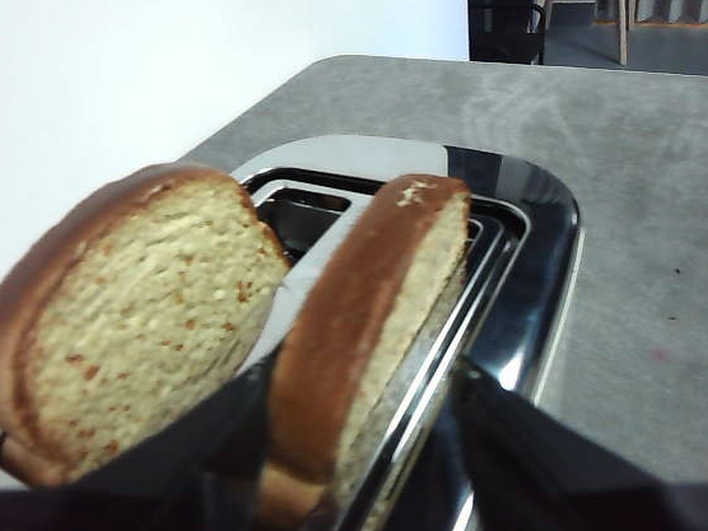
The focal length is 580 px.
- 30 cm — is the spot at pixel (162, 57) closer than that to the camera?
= No
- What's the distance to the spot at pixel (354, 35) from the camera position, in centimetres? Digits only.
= 97.8
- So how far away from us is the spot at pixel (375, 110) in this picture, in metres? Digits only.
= 0.720
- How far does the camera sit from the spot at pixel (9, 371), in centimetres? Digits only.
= 14.3
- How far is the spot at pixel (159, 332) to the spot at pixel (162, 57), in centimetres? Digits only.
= 54.9
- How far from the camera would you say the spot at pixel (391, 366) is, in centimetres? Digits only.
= 14.8
